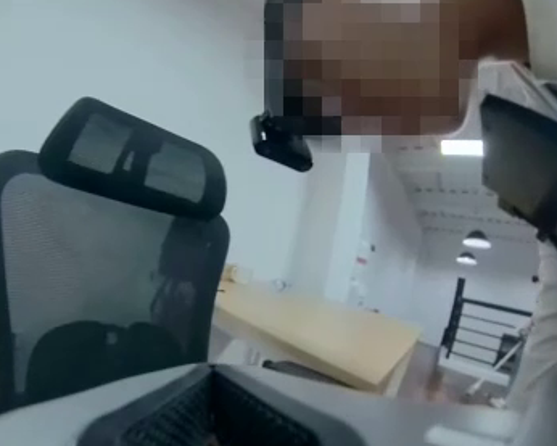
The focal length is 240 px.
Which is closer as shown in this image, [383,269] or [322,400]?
[322,400]

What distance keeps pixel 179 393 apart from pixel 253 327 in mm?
539

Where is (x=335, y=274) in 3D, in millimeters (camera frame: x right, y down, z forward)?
(436, 378, 1870)

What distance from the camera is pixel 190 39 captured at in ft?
3.328

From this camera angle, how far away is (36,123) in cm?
52.5

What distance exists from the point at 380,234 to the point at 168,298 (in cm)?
281.3

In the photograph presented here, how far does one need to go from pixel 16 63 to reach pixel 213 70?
2.943 feet

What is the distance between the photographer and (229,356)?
1.329 metres

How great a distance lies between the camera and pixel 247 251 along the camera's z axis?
1368mm

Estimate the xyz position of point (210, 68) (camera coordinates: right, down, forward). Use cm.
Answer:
(-29.9, -80.3, 112.1)

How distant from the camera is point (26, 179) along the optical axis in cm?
20.6

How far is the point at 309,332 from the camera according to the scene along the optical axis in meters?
0.625

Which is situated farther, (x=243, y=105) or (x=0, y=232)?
(x=243, y=105)

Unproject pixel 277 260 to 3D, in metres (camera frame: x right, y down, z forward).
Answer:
(0.000, 0.240, 1.610)

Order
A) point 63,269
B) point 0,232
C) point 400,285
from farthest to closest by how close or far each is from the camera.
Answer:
point 400,285 → point 63,269 → point 0,232

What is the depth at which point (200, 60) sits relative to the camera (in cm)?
106.9

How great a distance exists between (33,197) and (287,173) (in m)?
1.531

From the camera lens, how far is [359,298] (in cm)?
244.2

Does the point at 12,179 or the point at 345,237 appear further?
the point at 345,237

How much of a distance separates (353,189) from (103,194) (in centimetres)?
196.5

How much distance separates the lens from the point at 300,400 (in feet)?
0.237

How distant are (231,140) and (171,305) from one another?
1042 mm

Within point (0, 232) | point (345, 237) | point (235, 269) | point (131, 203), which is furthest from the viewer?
point (345, 237)
